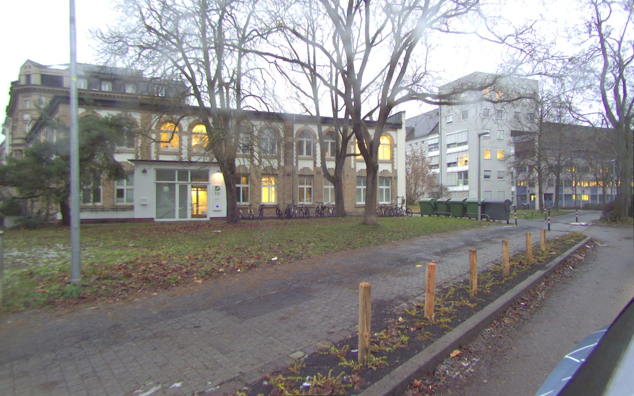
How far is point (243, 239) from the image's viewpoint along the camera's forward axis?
403 inches

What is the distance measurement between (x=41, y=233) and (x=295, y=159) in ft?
53.1

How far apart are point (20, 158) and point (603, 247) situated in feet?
73.1

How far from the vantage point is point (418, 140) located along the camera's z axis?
6103 centimetres

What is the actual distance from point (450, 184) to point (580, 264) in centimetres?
4976

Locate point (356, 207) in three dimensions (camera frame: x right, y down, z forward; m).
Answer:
(3.59, 1.08, 26.99)

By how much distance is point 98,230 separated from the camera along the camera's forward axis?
552 inches

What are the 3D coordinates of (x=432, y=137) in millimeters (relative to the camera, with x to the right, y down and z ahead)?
(21127, -9657, 57723)

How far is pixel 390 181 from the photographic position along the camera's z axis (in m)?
28.3

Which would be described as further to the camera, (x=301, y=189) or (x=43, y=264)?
(x=301, y=189)

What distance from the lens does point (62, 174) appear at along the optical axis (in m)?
15.1

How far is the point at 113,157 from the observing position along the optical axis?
60.3 ft

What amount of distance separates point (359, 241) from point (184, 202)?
55.6 feet

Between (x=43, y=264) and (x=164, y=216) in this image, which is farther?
(x=164, y=216)

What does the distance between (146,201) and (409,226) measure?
52.1 ft

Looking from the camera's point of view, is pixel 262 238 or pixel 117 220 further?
pixel 117 220

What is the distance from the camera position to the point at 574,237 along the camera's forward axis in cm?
1063

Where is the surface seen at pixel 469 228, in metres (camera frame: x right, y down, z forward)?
(6.77, 1.42, 14.17)

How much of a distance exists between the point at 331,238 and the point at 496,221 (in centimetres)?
1223

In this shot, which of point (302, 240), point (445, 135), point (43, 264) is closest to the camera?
point (43, 264)

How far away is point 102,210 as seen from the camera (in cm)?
1994

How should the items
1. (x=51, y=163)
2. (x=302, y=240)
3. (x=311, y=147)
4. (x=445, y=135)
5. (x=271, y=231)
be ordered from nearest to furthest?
1. (x=302, y=240)
2. (x=271, y=231)
3. (x=51, y=163)
4. (x=311, y=147)
5. (x=445, y=135)

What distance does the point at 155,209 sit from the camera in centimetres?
2243
